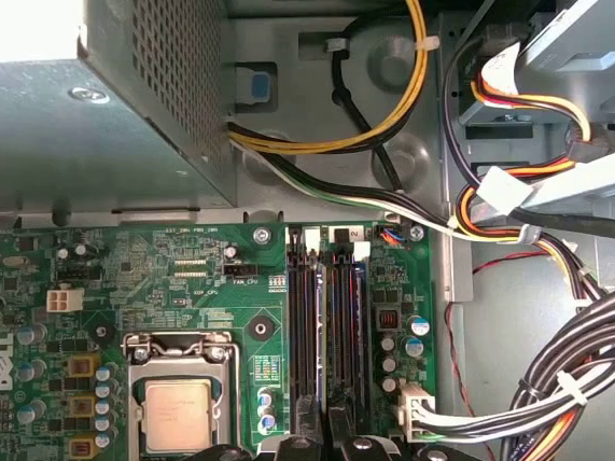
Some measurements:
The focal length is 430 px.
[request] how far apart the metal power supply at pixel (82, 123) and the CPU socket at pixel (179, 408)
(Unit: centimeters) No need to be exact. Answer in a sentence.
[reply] The CPU socket at pixel (179, 408) lies at a distance from the metal power supply at pixel (82, 123) of about 14 centimeters.
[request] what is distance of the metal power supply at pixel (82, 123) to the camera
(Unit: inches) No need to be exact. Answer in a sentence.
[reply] The depth of the metal power supply at pixel (82, 123) is 4 inches.
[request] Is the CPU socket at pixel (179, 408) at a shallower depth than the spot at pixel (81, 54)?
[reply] no
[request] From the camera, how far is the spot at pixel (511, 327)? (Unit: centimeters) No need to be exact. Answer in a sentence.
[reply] The camera sees the spot at pixel (511, 327) at a depth of 21 centimeters.
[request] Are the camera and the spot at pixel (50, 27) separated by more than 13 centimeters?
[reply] no
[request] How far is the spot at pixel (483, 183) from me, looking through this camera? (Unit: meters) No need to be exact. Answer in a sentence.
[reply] From the lens, the spot at pixel (483, 183) is about 0.14 meters away.
